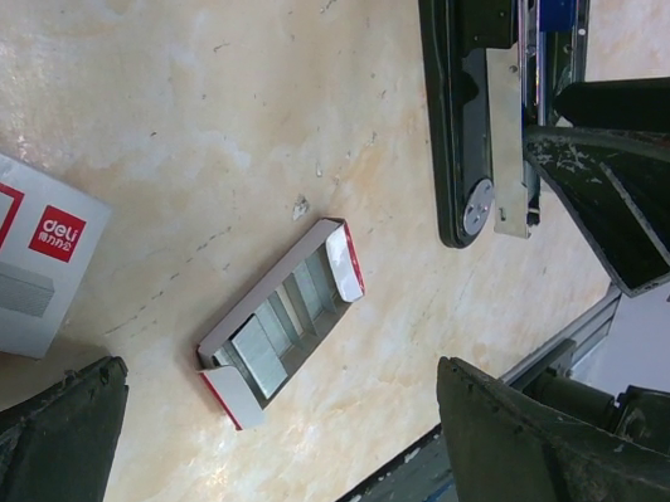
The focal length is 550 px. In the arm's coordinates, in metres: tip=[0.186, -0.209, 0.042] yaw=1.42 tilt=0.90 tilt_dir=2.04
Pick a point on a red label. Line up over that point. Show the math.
Red label: pixel (59, 229)
Where the gripper would land: (205, 336)
Gap right in the picture: about -0.046 m
Gap up in the picture: about 0.045 m
Picture right, in the arm's axes = (cos(yaw), sin(yaw)) = (cos(1.42), sin(1.42)) = (0.150, 0.989)
Picture up, in the arm's axes = (-sin(yaw), cos(yaw)) = (-0.989, 0.150)
Move = gap right * picture right + gap up * picture up = -0.046 * (0.150, 0.989) + 0.045 * (-0.989, 0.150) = (-0.051, -0.039) m
New position = tip + move = (0.186, -0.209) + (-0.051, -0.039) = (0.135, -0.248) m
Distance to move = sqrt((-0.051)^2 + (-0.039)^2) = 0.064 m
Lined up already (within 0.02 m)? 0.064 >= 0.02, so no
